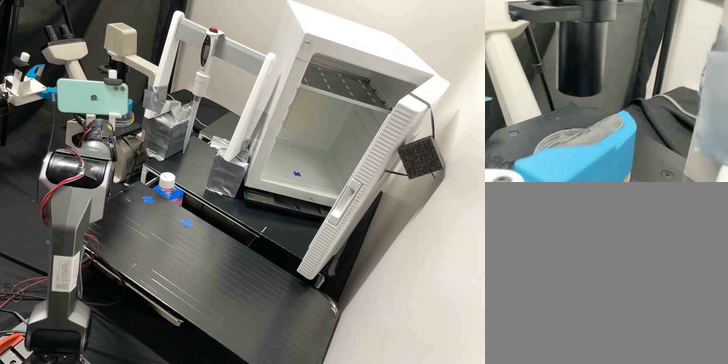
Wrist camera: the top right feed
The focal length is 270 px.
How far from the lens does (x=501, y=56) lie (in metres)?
0.389

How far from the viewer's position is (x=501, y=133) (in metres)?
0.326

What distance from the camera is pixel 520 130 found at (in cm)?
33.4

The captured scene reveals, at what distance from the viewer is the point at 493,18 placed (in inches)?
15.72

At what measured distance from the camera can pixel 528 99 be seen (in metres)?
0.387
